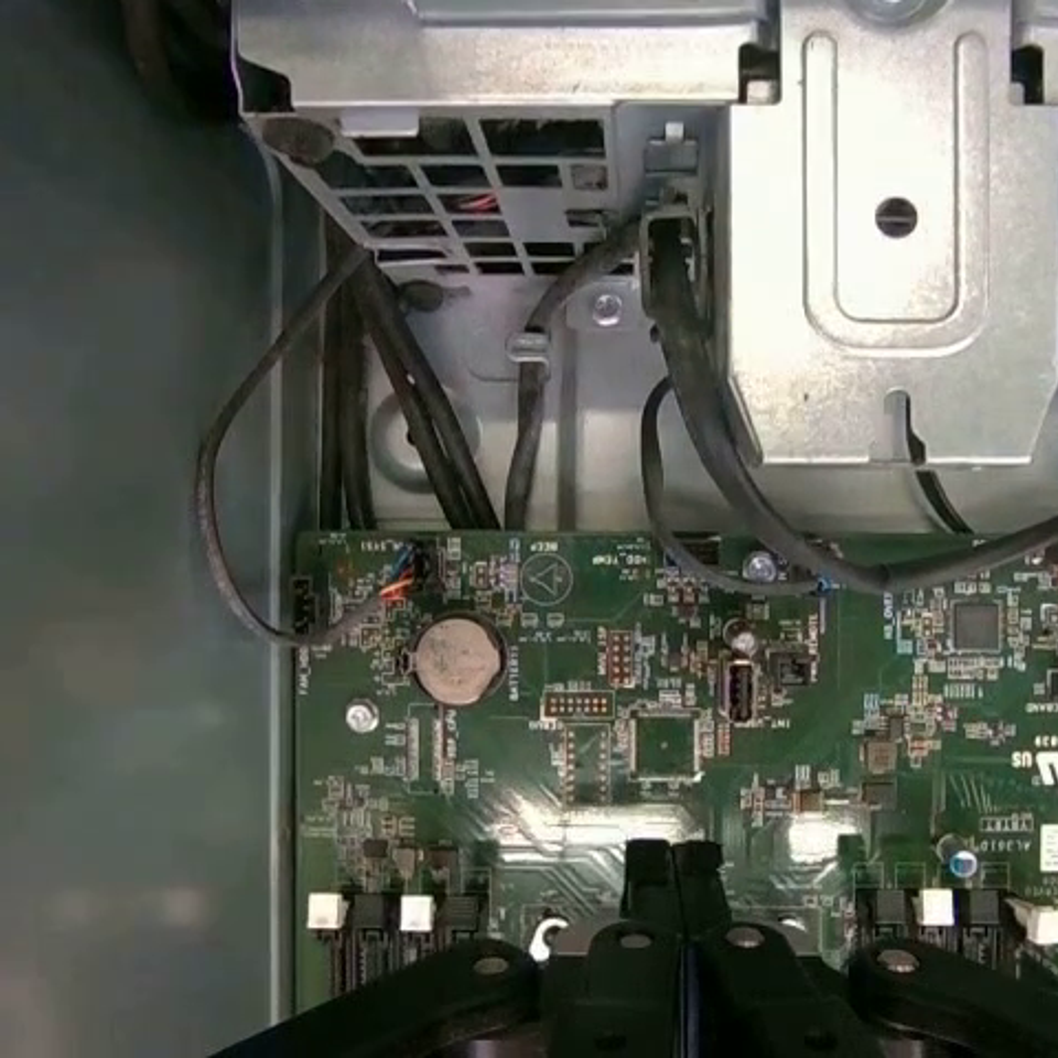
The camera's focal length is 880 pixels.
Of the coin battery and the metal drive cage, nearest the camera position is the metal drive cage.
